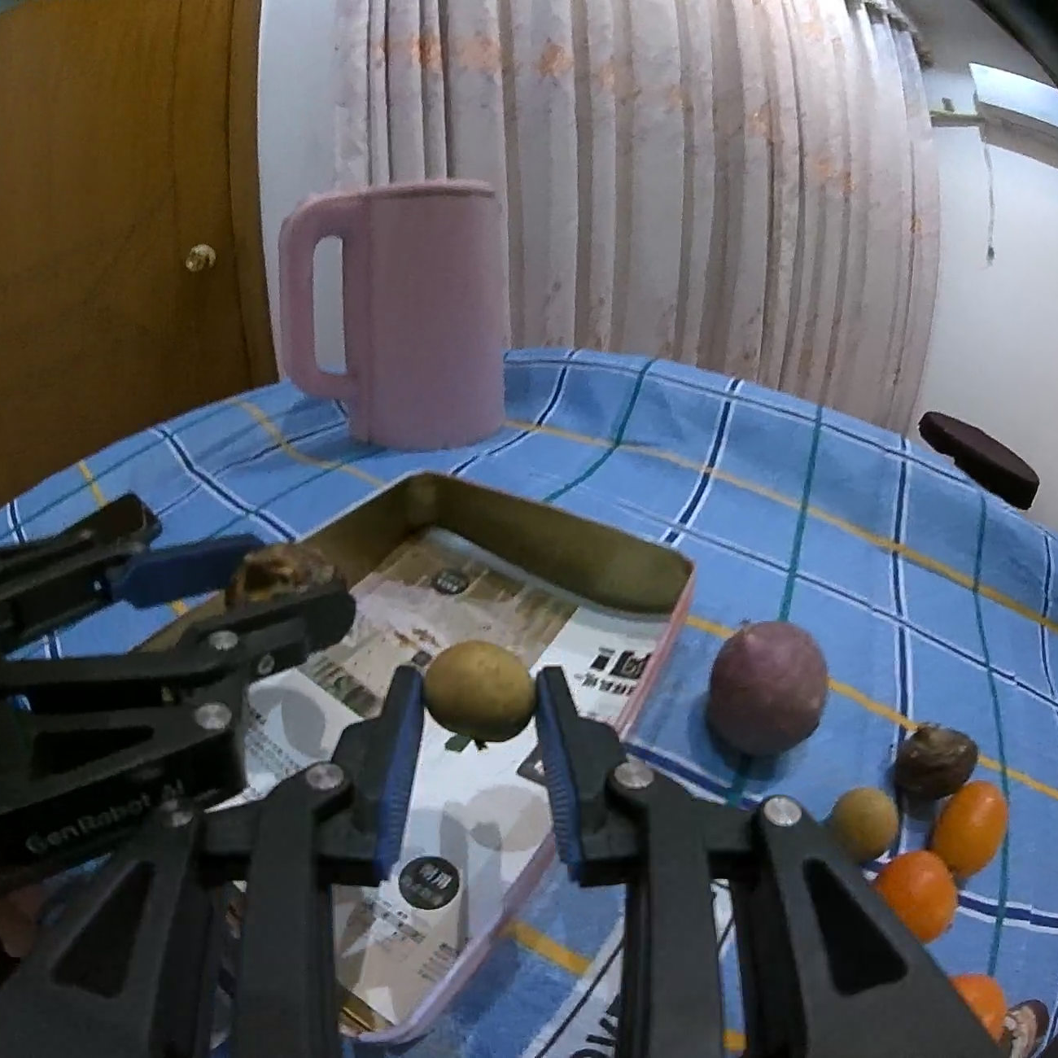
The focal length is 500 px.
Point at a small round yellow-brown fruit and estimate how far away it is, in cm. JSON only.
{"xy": [479, 688], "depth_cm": 10.8}
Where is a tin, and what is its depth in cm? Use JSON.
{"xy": [555, 522], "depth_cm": 22.6}
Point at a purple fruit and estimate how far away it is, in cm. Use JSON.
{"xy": [767, 692], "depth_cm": 14.2}
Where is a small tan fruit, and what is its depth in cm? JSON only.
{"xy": [864, 823], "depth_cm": 11.2}
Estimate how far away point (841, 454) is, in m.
0.294
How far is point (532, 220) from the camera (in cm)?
88.0
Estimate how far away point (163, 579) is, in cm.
14.0
